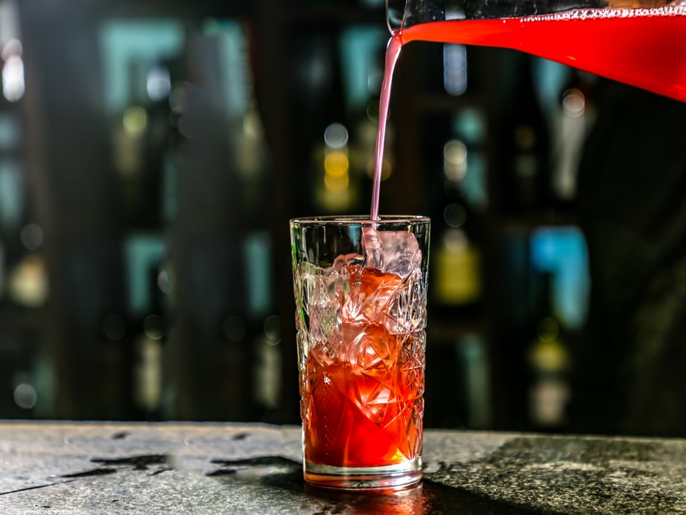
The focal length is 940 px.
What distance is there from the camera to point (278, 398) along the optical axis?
8.30ft

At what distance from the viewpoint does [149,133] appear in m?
2.60

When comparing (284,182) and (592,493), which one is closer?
(592,493)

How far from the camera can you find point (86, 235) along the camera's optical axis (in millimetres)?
2617

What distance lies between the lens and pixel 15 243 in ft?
8.81

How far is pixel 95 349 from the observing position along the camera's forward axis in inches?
105

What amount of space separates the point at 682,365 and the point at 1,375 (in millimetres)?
1958

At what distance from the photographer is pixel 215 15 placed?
2492 millimetres

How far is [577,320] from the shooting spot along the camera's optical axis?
247 cm

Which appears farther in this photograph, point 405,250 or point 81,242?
point 81,242

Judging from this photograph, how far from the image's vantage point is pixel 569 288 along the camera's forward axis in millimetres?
2493

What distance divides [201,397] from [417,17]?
6.20 ft

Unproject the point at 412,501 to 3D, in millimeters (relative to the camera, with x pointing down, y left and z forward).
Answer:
(203, -58, 784)

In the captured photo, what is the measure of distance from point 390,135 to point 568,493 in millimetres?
1687

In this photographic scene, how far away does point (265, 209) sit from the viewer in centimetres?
254

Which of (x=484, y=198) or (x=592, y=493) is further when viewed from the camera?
(x=484, y=198)

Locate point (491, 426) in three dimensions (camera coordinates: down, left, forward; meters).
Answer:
(0.43, -0.38, 2.42)

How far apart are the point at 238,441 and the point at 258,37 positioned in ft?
5.27

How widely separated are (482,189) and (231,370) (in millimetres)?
851

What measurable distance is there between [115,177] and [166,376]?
0.57 m

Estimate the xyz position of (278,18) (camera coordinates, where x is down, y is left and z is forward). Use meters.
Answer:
(-0.62, 0.17, 2.43)
